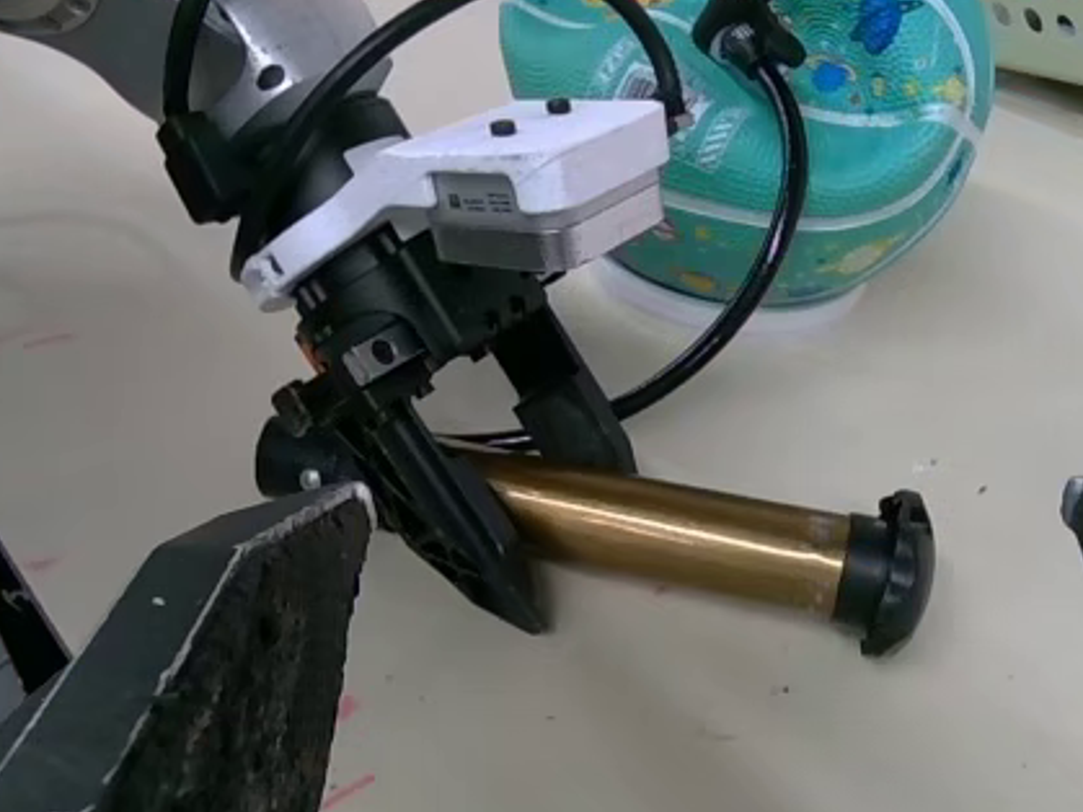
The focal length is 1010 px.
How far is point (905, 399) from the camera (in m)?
0.362
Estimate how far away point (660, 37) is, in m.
0.273
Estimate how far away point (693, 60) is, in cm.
32.8
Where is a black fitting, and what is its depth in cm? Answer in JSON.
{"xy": [885, 588], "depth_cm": 25.6}
